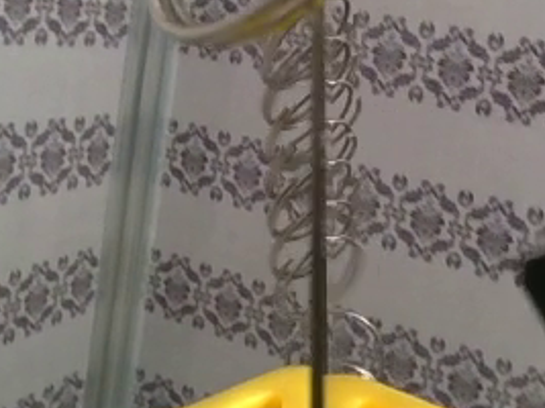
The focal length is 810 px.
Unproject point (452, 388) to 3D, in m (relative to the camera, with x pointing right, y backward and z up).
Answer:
(0.159, -0.719, -0.161)

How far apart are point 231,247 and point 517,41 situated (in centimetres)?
33.7

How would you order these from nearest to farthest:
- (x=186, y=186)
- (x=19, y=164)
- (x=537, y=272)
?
(x=537, y=272)
(x=19, y=164)
(x=186, y=186)

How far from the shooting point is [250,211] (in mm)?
782

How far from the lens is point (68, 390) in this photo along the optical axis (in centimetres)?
84.8

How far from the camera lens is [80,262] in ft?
2.651

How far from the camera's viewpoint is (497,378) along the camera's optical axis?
2.294ft

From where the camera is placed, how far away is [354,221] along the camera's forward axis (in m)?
0.734

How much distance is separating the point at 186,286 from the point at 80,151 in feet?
0.576

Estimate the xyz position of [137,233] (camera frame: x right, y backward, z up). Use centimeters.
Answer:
(-13.6, -83.2, -2.8)

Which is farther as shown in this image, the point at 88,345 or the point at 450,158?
the point at 88,345

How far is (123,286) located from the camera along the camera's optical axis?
84.4cm

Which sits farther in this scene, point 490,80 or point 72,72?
point 72,72

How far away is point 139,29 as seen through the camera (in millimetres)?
774

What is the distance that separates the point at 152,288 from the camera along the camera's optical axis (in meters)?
0.851

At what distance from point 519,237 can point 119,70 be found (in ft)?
1.323

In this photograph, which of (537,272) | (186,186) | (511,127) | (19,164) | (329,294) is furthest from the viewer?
(186,186)

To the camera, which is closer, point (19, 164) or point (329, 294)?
point (19, 164)

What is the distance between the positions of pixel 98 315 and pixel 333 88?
0.344 m

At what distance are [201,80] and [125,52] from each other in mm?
78

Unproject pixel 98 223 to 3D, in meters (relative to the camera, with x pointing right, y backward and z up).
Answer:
(-0.172, -0.818, -0.018)

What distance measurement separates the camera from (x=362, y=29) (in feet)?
2.289

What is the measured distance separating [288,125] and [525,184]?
219 mm
